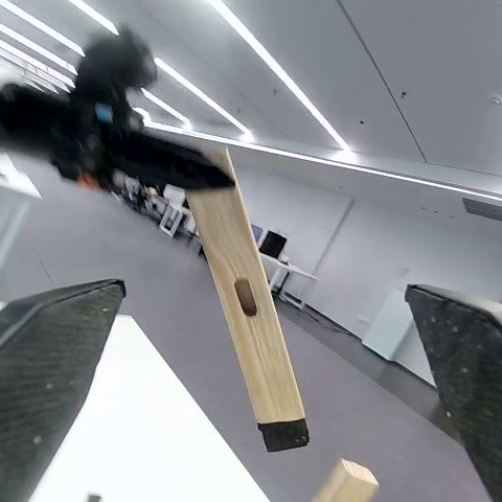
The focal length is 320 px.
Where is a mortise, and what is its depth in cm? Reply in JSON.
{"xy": [243, 288], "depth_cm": 21.3}
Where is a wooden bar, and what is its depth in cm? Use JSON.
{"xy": [220, 213], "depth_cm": 21.0}
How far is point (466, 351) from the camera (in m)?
0.068
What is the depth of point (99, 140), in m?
0.188
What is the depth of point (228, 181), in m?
0.202
